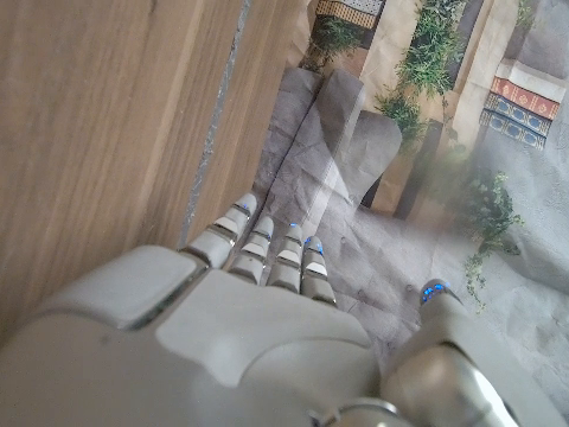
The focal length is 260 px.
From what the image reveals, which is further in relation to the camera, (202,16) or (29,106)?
(202,16)

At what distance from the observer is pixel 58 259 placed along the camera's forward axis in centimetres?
13.9

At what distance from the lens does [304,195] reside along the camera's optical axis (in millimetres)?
534

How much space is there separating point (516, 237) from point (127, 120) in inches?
25.45

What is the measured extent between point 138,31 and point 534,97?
27.48 inches

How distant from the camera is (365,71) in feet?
1.71

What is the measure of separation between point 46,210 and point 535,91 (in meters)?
0.76

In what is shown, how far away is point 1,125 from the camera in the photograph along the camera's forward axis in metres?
0.10

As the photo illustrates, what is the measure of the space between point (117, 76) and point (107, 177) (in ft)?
0.16

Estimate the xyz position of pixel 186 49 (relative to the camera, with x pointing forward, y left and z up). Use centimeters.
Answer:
(19.8, 6.8, 10.8)

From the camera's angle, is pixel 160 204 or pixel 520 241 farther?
pixel 520 241

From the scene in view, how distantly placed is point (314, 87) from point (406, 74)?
0.18 metres

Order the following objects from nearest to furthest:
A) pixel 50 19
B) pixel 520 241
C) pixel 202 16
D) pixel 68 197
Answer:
pixel 50 19 < pixel 68 197 < pixel 202 16 < pixel 520 241

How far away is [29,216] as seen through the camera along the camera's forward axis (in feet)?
0.39

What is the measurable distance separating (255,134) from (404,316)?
1.411 feet

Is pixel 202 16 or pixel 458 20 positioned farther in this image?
pixel 458 20

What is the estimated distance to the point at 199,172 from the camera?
10.78 inches

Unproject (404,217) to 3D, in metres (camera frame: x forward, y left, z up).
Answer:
(0.534, -0.256, -0.008)

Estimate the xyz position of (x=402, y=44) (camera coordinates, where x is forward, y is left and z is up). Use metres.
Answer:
(0.523, -0.241, 0.315)

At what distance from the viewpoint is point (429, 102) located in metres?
0.51

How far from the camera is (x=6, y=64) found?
3.89 inches

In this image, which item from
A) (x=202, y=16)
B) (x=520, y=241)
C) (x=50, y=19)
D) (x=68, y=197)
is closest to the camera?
(x=50, y=19)

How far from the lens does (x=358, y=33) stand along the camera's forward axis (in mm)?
530
